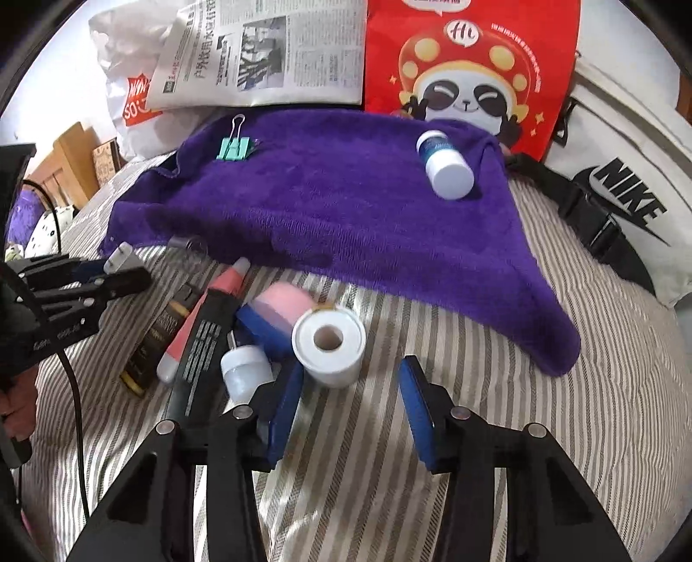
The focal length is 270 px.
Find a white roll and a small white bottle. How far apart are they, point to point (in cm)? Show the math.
White roll: pixel (329, 346), depth ≈ 10.8 cm
Small white bottle: pixel (245, 372), depth ≈ 10.4 cm
Difference in the image plane ≈ 3.8 cm
Depth difference = 10.8 − 10.4 = 0.4 cm
Straight-line distance = √(difference in the image plane² + depth difference²) = √(3.8² + 0.4²) = 3.8 cm
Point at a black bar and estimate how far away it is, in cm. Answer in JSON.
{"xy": [201, 346], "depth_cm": 11.4}
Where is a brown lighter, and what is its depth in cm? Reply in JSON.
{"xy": [152, 346], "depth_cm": 11.8}
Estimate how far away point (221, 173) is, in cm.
23.2
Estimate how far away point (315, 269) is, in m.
0.153
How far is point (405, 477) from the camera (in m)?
0.095
